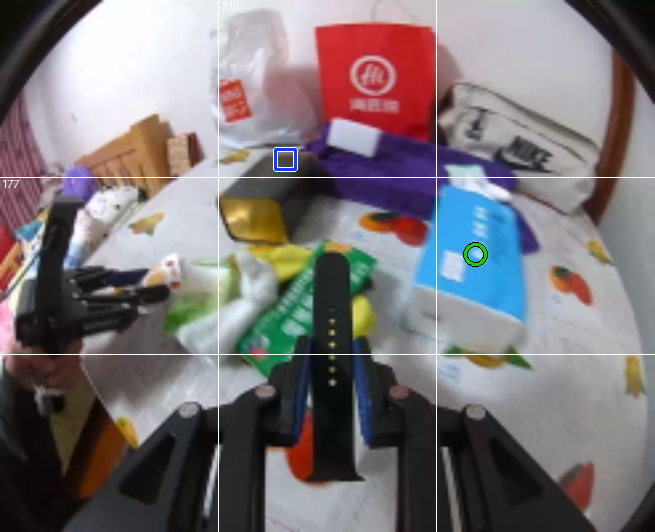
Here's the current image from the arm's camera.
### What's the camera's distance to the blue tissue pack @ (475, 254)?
17 centimeters

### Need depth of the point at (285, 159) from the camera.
29 centimeters

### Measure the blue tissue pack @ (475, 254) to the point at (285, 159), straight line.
24 centimeters

